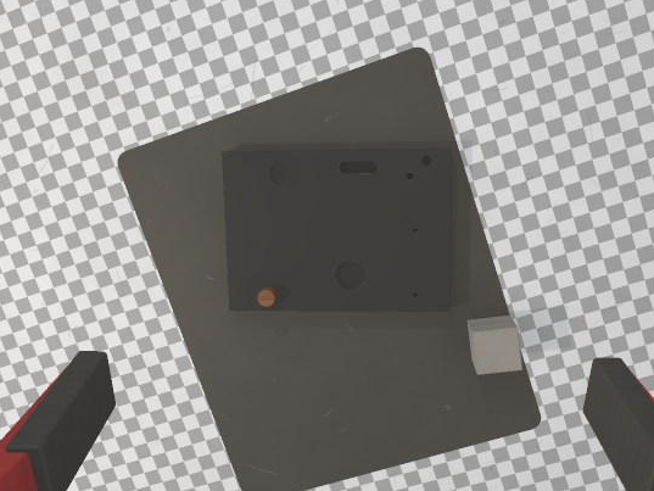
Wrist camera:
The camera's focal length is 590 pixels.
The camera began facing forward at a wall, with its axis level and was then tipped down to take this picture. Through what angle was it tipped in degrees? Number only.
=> 79
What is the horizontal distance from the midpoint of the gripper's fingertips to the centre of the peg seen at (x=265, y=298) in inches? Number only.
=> 4.3
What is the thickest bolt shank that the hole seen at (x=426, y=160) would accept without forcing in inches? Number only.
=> 0.3
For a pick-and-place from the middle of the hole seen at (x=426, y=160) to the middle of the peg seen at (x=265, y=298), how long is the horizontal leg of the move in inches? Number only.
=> 6.4
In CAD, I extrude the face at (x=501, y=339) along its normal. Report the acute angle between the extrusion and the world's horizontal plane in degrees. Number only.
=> 90
